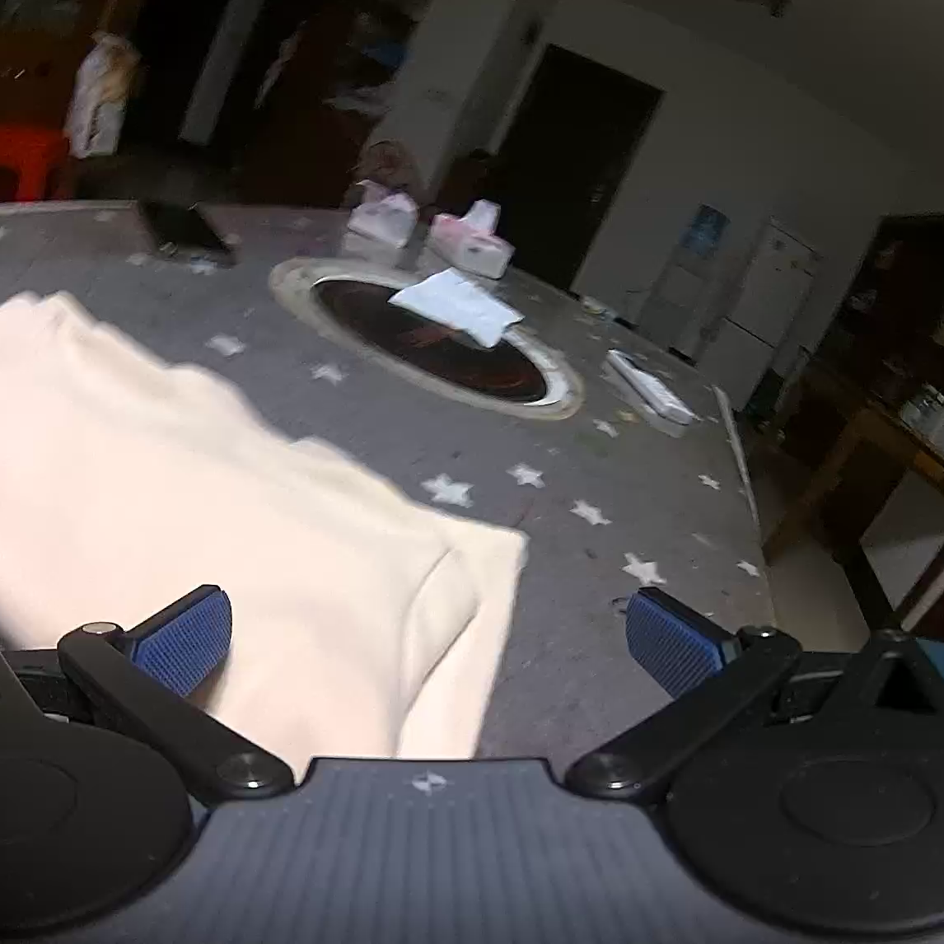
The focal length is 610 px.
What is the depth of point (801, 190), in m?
3.842
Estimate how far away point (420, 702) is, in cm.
18.2
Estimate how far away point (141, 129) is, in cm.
398.4
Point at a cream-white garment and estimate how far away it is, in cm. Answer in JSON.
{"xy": [91, 481], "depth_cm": 19.2}
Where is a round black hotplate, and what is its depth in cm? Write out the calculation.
Position in the image: (439, 351)
Edge pixels: (315, 284), (545, 395)
Apparent size = √((545 - 315)² + (395 - 284)²) = 255 px
True size ≈ 23.5 cm
Depth = focal length × true size / apparent size = 610 × 23.5 / 255 = 56.2 cm
